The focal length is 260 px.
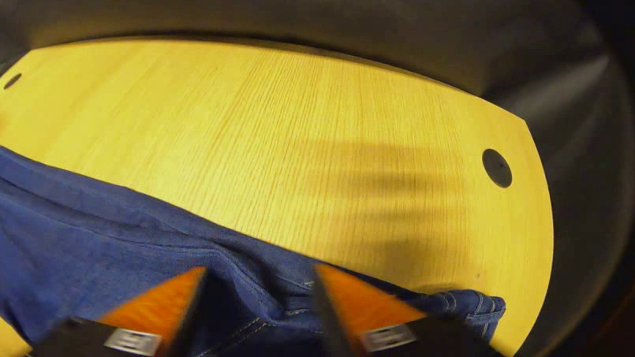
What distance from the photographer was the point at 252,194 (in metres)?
0.183

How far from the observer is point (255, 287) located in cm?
14.0

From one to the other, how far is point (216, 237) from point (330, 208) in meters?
0.087

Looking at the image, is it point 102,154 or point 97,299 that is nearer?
point 97,299

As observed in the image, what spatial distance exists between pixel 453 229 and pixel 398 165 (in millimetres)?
86

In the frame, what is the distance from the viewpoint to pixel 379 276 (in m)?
0.174

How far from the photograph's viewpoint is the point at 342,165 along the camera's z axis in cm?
20.8

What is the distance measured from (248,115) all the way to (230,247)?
131 mm

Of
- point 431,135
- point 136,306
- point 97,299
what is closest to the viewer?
point 136,306

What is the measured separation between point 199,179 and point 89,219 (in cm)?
10.6

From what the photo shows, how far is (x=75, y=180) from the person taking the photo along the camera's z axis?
150mm

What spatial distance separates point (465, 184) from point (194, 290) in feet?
0.827

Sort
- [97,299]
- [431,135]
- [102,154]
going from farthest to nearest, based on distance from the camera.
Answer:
[431,135] > [102,154] > [97,299]

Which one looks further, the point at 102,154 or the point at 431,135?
the point at 431,135

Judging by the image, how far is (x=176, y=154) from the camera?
0.603 ft

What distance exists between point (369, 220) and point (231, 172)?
11.5cm

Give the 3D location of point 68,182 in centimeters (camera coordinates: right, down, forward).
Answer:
(-22.6, 0.8, 14.8)

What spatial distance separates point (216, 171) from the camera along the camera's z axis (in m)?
0.184

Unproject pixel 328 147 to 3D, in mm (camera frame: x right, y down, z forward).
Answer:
(10, -29, 212)

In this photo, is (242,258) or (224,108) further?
(224,108)

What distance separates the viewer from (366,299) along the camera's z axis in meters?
0.105

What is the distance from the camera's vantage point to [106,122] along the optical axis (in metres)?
0.181

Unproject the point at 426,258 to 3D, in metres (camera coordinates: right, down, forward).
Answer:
(0.094, 0.074, 0.188)
